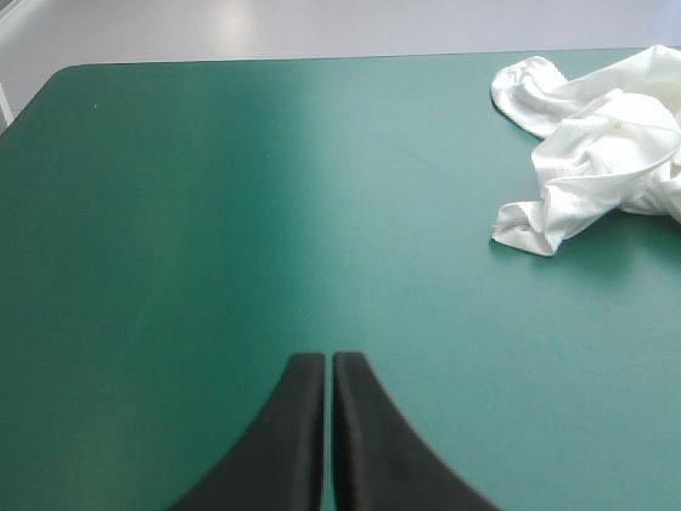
Q: Give me the range from the camera to the spot at pixel [319, 178].
a. 20.4 cm
b. 32.1 cm
c. 50.6 cm
A: c
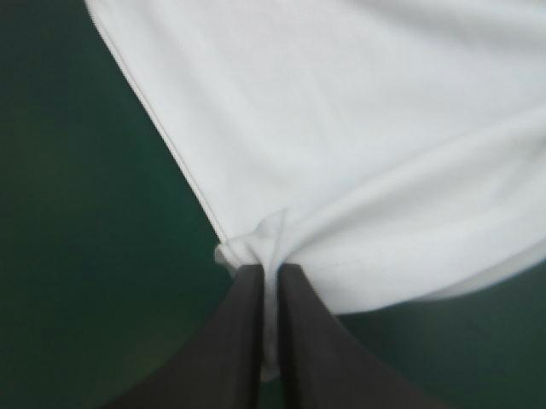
Q: Give me the range from the camera to the spot at pixel [230, 385].
a. 6.3 cm
b. 4.4 cm
c. 3.1 cm
A: a
